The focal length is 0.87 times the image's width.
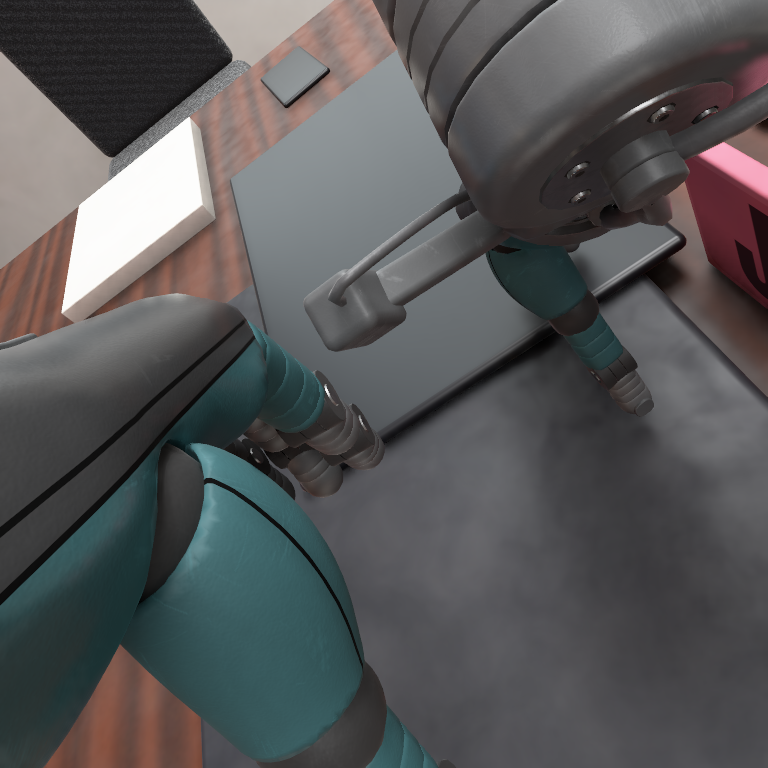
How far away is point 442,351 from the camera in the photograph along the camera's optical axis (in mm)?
421

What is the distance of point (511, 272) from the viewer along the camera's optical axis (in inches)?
10.98

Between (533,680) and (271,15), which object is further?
(271,15)

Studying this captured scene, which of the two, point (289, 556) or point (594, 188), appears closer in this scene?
point (289, 556)

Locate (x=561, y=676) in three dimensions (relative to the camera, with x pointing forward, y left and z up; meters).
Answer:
(0.285, -0.075, -0.123)

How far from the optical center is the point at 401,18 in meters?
0.15

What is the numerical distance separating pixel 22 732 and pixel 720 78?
150 millimetres

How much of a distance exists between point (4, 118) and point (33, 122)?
0.11 m

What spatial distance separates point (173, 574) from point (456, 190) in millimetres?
471

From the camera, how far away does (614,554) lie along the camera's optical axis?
302 millimetres

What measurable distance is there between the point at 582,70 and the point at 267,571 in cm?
9.8

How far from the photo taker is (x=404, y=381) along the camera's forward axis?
0.42m

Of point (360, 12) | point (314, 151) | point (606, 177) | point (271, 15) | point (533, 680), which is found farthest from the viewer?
point (271, 15)

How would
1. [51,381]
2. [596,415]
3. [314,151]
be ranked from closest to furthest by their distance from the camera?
1. [51,381]
2. [596,415]
3. [314,151]

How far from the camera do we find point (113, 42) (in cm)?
178.9

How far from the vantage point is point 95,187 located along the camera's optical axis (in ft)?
10.30

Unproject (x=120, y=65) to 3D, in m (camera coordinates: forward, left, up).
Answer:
(1.827, 0.713, 0.862)

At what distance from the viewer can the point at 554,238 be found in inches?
8.48

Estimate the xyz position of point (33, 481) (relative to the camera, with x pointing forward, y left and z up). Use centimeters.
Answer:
(6.5, 3.4, -0.9)

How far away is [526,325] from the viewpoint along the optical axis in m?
0.40

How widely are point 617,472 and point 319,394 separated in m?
0.20

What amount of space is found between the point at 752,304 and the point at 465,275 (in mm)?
172

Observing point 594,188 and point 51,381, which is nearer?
point 51,381
